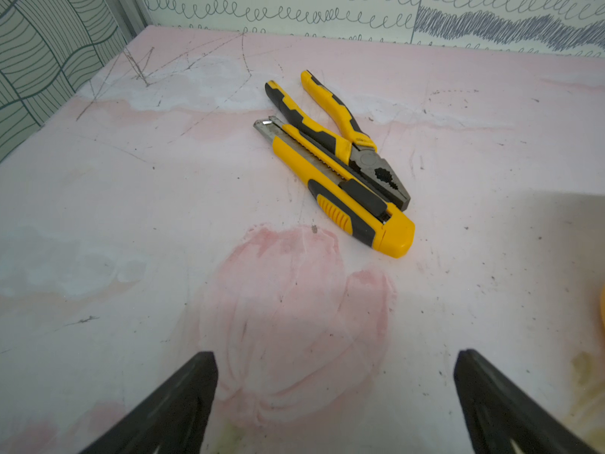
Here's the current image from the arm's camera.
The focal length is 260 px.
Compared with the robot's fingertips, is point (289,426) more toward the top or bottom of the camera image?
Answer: bottom
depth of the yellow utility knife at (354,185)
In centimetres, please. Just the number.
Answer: 17.3
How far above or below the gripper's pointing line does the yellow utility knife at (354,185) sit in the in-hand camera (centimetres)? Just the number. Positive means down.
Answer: -3.0
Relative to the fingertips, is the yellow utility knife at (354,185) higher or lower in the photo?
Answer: higher
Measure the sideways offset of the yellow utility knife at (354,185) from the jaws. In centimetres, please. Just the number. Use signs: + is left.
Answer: -1.2
